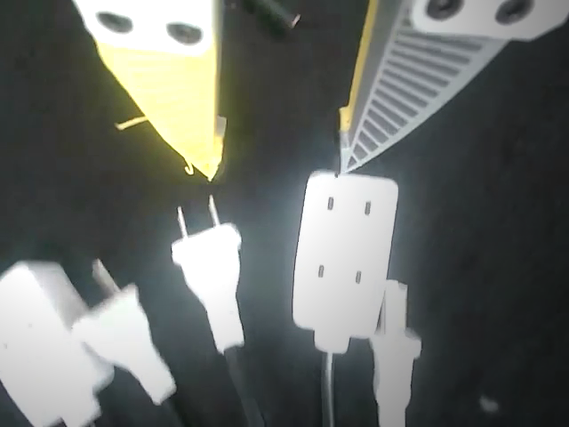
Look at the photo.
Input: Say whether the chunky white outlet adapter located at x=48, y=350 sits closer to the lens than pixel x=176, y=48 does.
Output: No
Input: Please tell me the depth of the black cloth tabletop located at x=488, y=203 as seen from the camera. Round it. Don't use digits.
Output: Five inches
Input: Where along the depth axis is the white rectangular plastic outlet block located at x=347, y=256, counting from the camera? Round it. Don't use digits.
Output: Five inches
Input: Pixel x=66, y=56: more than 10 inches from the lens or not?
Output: No
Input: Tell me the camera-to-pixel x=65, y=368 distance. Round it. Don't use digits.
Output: Five inches
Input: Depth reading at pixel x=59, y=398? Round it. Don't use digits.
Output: Five inches
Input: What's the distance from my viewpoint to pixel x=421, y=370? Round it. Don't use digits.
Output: Five inches
